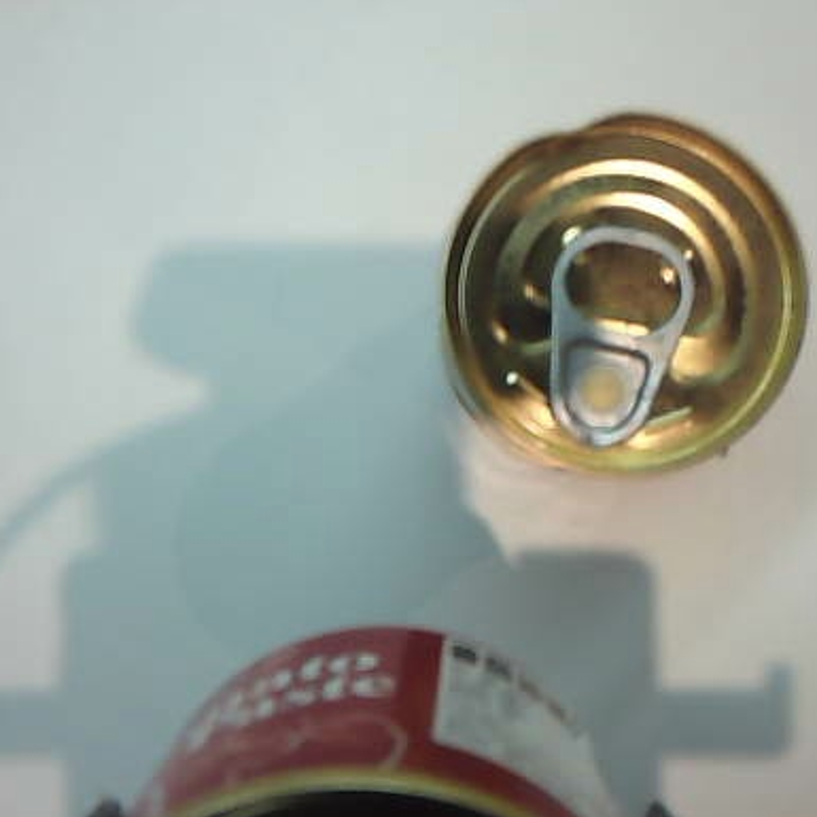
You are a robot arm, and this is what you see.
Ignore everything else; how wide is the pull-tab lid at (624, 283), in m? Just the number.
=> 0.051
Estimate the camera's range to the pull-tab lid at (624, 283). Report lengths in m. Just the number.
=> 0.141
